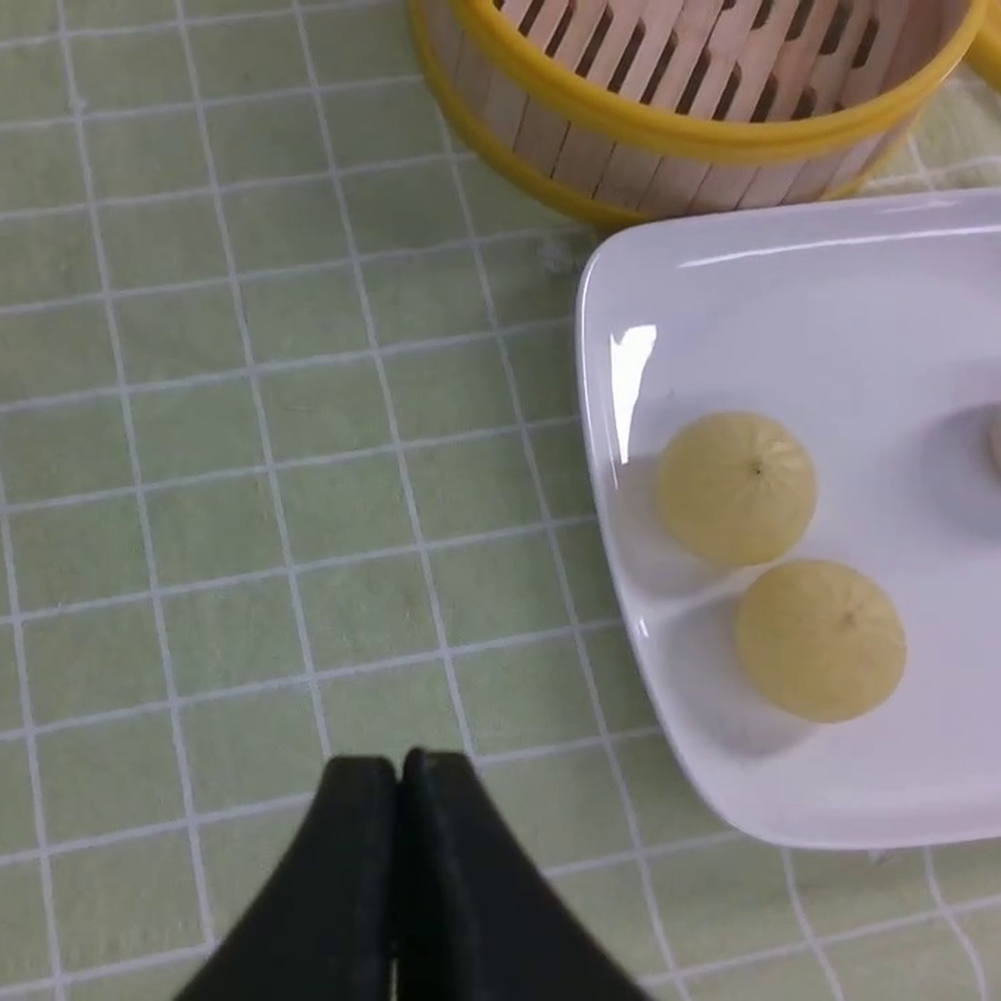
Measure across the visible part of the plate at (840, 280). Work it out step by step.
Real size ≈ 24.7 cm
Opposite edges: (876, 199), (952, 841)
Size in pixels = sqrt((952 - 876)^2 + (841 - 199)^2) = 646 px
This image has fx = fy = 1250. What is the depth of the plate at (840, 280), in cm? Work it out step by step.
Distance from the camera = focal length * real size / size in pixels = 1250 * 24.7 / 646 = 47.8 cm
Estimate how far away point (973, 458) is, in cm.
48.4
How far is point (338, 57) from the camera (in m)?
0.533
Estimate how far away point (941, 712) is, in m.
0.450
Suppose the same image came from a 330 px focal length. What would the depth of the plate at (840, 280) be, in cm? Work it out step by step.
Distance from the camera = focal length * real size / size in pixels = 330 * 24.7 / 646 = 12.6 cm
